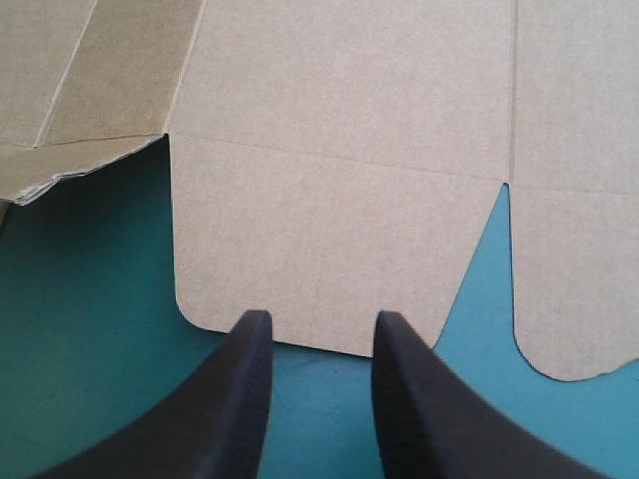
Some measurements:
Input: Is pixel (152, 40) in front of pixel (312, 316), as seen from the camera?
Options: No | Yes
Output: No
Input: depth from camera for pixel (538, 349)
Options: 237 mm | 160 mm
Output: 237 mm
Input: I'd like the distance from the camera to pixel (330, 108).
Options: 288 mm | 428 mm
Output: 288 mm
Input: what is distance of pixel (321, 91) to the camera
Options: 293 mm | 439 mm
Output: 293 mm
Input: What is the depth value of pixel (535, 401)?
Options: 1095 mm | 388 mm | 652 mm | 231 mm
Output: 231 mm
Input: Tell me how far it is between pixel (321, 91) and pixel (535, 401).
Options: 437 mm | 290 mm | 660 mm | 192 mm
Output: 192 mm
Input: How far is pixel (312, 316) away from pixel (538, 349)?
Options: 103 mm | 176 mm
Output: 103 mm
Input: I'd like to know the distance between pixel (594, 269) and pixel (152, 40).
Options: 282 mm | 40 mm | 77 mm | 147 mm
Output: 282 mm
